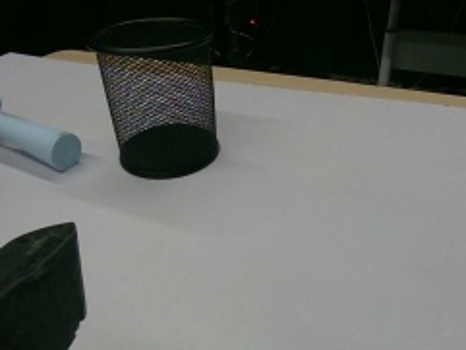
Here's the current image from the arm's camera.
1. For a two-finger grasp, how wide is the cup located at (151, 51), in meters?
0.075 meters
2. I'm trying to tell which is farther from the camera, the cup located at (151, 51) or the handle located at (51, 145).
The farther one is the handle.
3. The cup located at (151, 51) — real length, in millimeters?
Maybe 125 millimeters.
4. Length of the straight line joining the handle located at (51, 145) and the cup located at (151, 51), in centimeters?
roughly 11.9 centimeters
